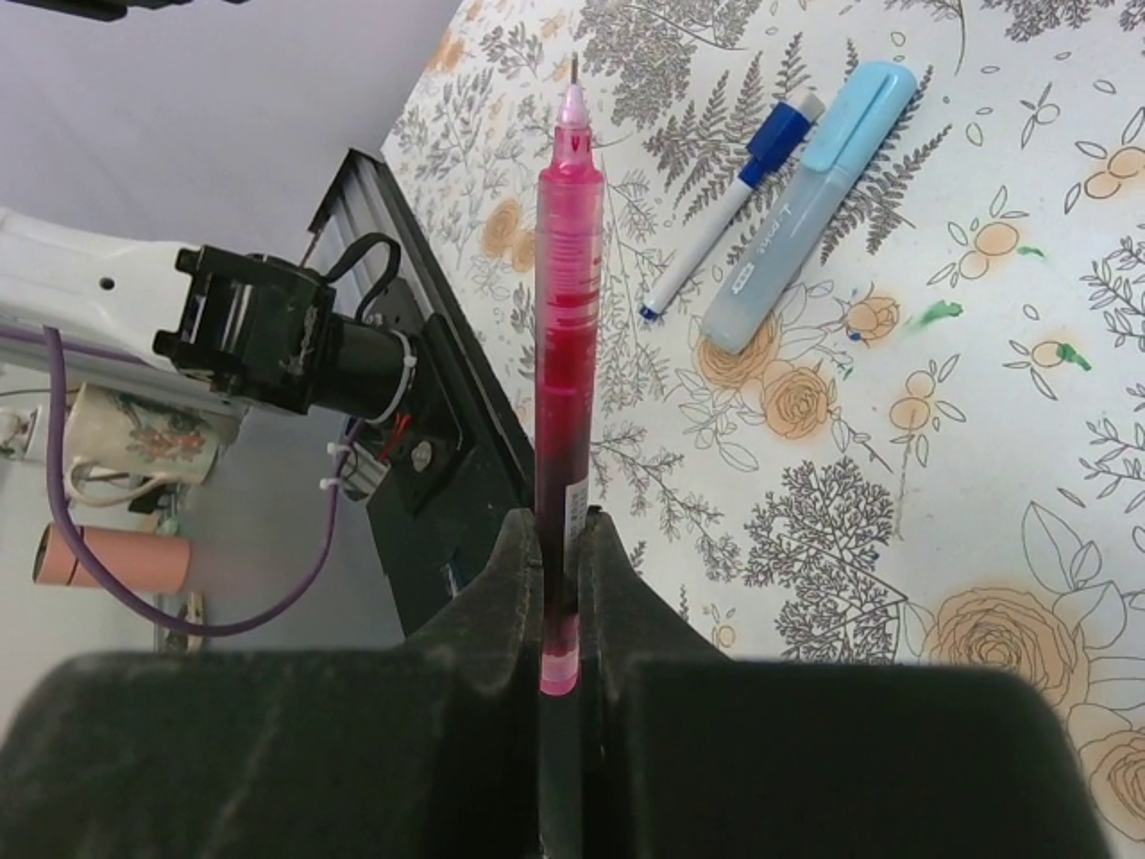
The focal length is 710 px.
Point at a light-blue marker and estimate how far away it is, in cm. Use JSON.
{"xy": [868, 106], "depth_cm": 25.0}
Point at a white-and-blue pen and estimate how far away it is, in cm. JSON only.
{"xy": [780, 133], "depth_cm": 28.1}
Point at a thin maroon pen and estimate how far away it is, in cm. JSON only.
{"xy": [569, 195], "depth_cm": 9.5}
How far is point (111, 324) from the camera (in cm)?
36.2
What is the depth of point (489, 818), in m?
0.057
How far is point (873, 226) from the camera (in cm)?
25.4
